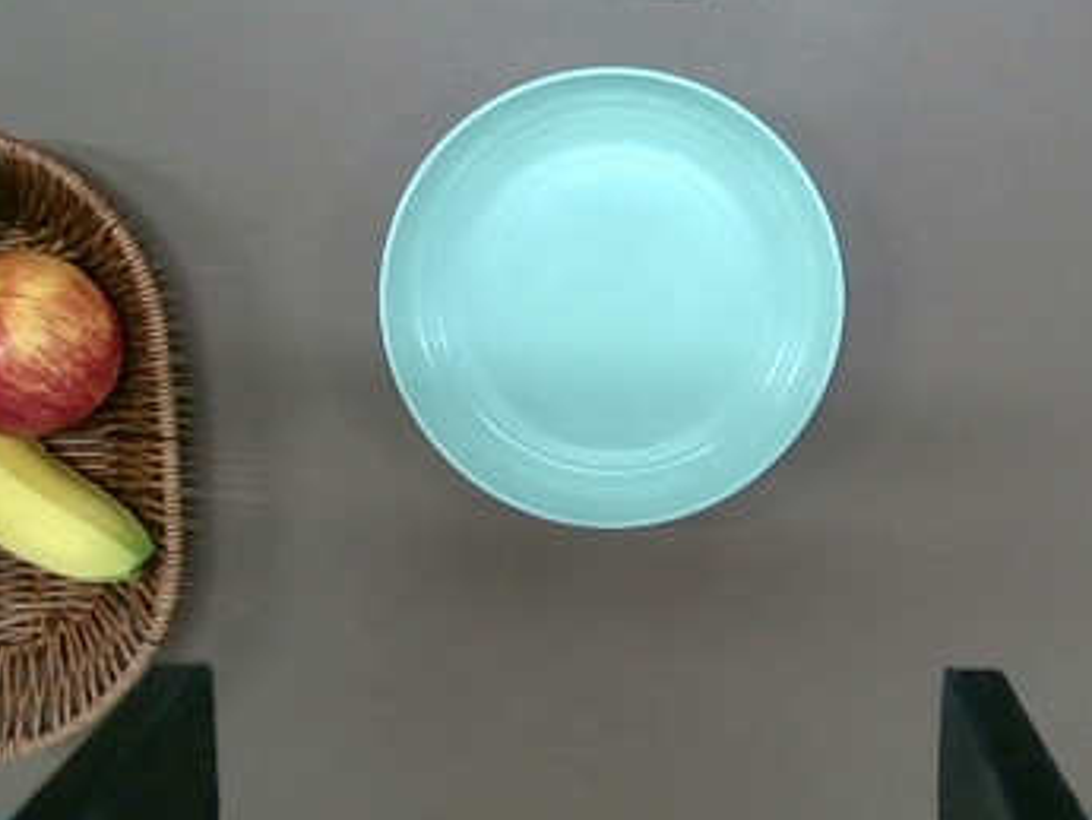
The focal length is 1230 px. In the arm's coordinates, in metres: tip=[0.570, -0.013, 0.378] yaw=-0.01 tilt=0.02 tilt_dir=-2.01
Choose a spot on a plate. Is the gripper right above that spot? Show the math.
Plate: pixel (609, 261)
Spot straight below the gripper: (642, 281)
Offset right in the image ≈ -0.014 m
Offset up in the image ≈ 0.009 m
Image right, in the arm's axes = (cos(yaw), sin(yaw)) = (cos(-0.01), sin(-0.01)) = (1.000, -0.010)
Image up, in the arm's axes = (-sin(yaw), cos(yaw)) = (0.010, 1.000)
Move = offset right × image right + offset up × image up = -0.014 × (1.000, -0.010) + 0.009 × (0.010, 1.000) = (-0.014, 0.009) m
Target = tip + move = (0.570, -0.013) + (-0.014, 0.009) = (0.556, -0.004) m
Distance to move = √((-0.014)² + 0.009²) = 0.017 m
Lined up (within 0.02 m)? 0.017 < 0.02, so yes
